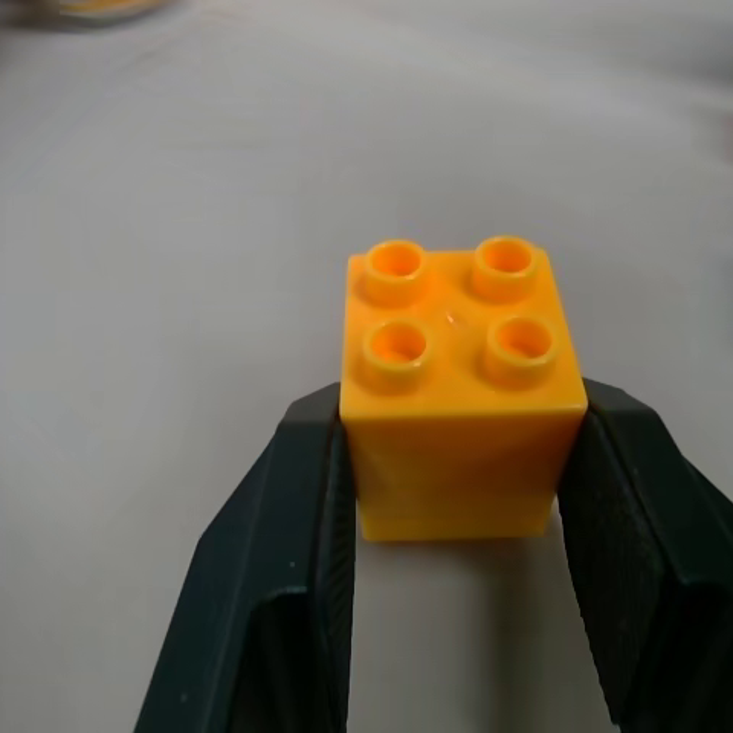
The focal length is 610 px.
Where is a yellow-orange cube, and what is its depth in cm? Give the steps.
Pixel: (463, 397)
Edges: (340, 392), (583, 385)
Apparent size = sqrt((583 - 340)^2 + (392 - 385)^2) = 243 px
True size ≈ 3.2 cm
Distance = focal length * true size / apparent size = 610 * 3.2 / 243 = 8.0 cm
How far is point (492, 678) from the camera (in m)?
0.083
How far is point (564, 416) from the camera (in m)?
0.078
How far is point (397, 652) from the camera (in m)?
0.085
